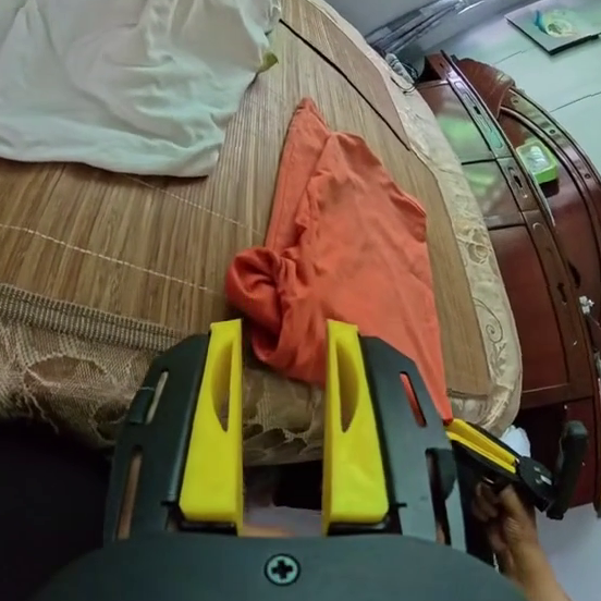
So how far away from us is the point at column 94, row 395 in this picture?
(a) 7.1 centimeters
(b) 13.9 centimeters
(b)
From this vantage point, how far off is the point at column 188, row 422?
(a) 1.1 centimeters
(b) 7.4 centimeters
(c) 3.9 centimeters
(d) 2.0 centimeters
(b)
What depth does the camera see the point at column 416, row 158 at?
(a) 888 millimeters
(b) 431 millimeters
(a)
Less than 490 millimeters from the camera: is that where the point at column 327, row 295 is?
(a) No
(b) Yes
(b)
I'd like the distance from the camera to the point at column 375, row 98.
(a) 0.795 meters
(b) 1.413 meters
(a)
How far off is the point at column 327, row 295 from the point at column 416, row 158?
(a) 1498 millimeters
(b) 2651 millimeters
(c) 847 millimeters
(c)
